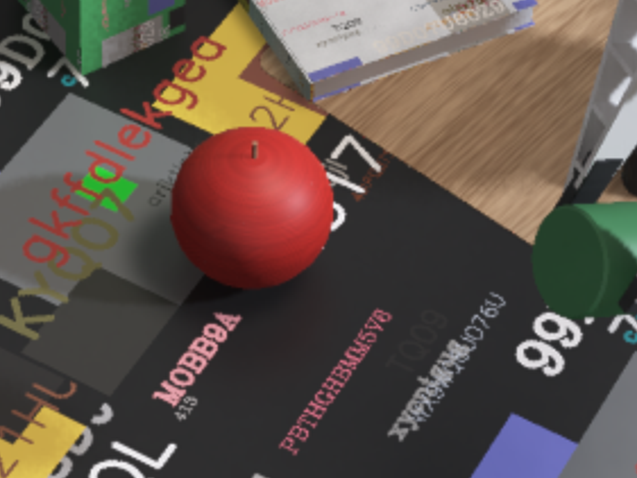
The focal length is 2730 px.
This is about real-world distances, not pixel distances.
> How far are point [316, 23] and point [257, 293] from each other? Roughly is fine.
approximately 0.2 m
> How much distance separates the camera from point [257, 293]? Roughly is fine.
approximately 1.4 m
> i need the depth for point [316, 23]
Roughly is fine.
approximately 1.5 m
